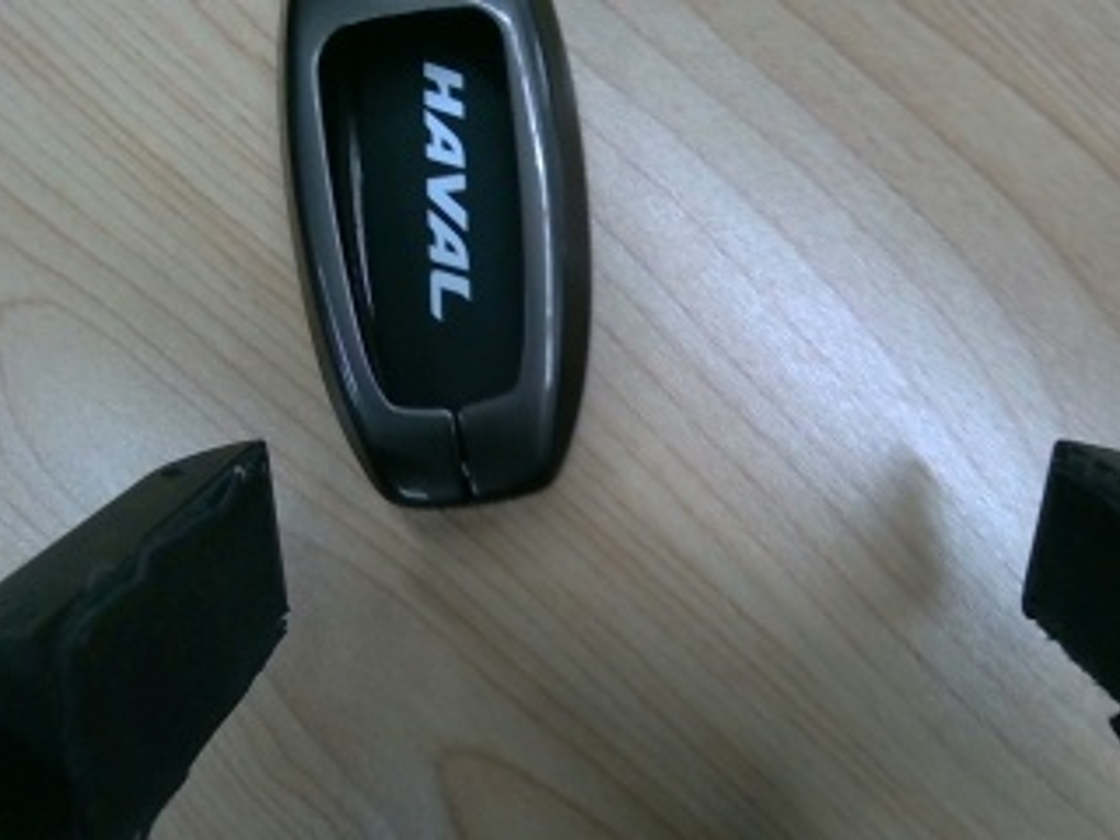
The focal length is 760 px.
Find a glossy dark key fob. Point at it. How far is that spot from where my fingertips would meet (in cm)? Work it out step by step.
Where the fingertips would meet: pixel (643, 463), depth: about 11.2 cm
Glossy dark key fob: pixel (432, 124), depth: about 11.0 cm
Ahead = object depth - fingertip depth = 11.0 - 11.2 = -0.2 cm
Right of the fingertips: about -3.1 cm
Down from the fingertips: about -4.9 cm
Distance = sqrt(ahead^2 + right^2 + down^2) = sqrt((-0.2)^2 + (-3.1)^2 + (-4.9)^2) = 5.8 cm
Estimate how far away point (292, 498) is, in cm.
11.7
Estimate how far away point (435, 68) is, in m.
0.11
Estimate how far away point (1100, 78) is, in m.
0.12
